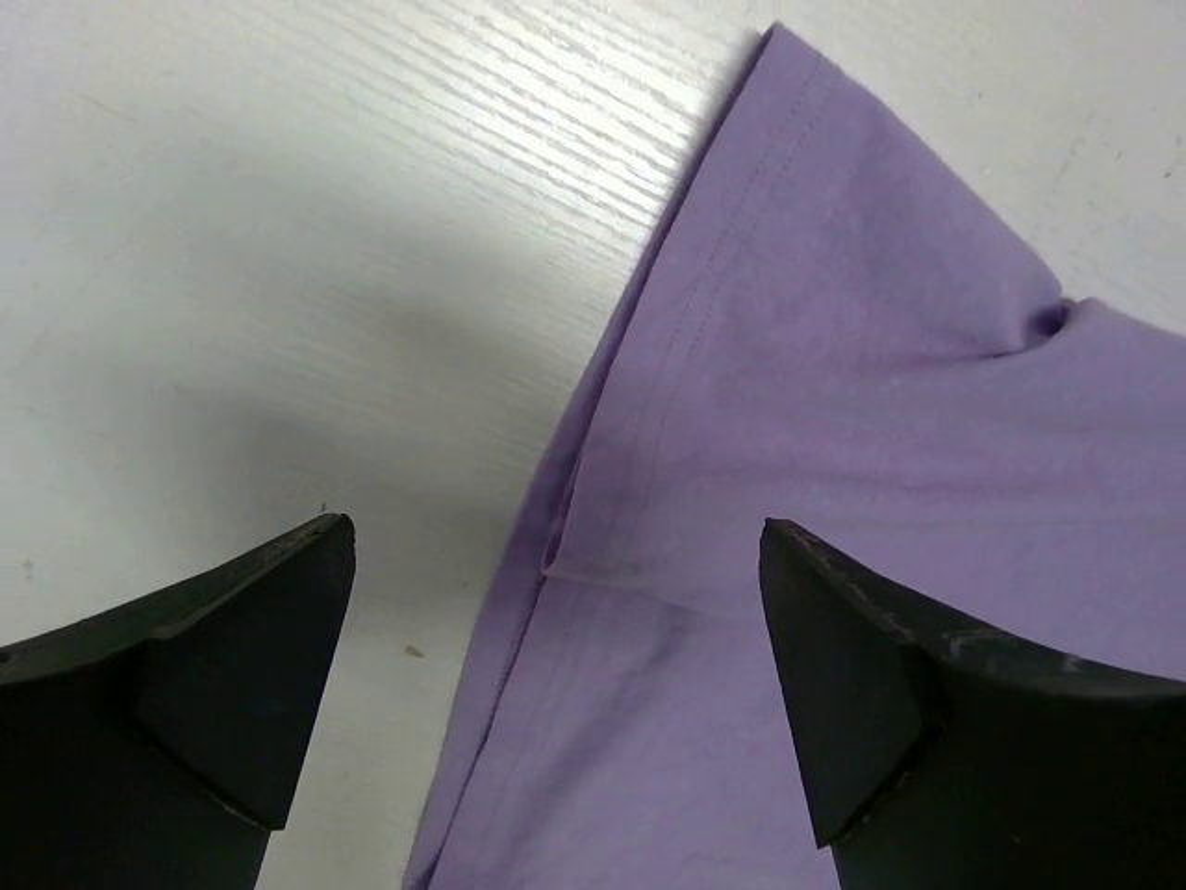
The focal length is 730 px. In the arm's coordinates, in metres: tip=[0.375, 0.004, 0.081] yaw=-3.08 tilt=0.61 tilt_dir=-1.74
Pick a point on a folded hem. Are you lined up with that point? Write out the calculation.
Folded hem: at (645, 390)
Where the gripper would land if lowered straight down: (527, 441)
Error right in the image ~ 0.035 m
Error up in the image ~ 0.015 m
Image right, in the arm's axes = (cos(yaw), sin(yaw)) = (cos(-3.08), sin(-3.08)) = (-0.998, -0.062)
Image up, in the arm's axes = (-sin(yaw), cos(yaw)) = (0.062, -0.998)
Move = error right * image right + error up * image up = 0.035 * (-0.998, -0.062) + 0.015 * (0.062, -0.998) = (-0.034, -0.017) m
Goal = tip + move = (0.375, 0.004) + (-0.034, -0.017) = (0.341, -0.013) m
Length of the move = sqrt((-0.034)**2 + (-0.017)**2) = 0.038 m
Lined up (within 0.02 m)? 0.038 >= 0.02, so no
